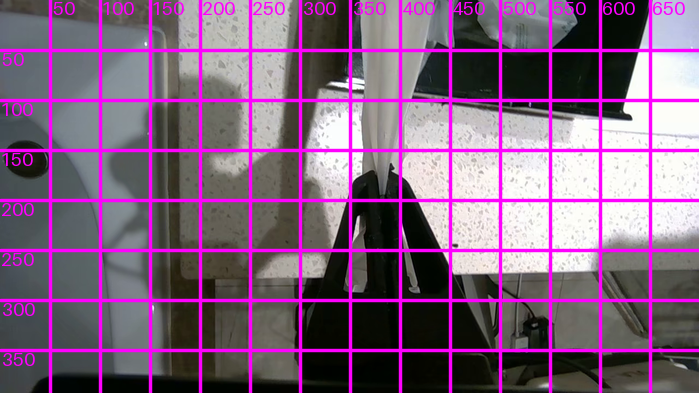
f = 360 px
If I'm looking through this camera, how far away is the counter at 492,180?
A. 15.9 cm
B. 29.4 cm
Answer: B.
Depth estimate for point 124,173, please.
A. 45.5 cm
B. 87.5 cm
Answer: A.
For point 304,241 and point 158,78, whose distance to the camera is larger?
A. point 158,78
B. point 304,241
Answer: A.
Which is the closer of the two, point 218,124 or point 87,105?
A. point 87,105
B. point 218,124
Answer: B.
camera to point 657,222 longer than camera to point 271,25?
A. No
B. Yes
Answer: B.
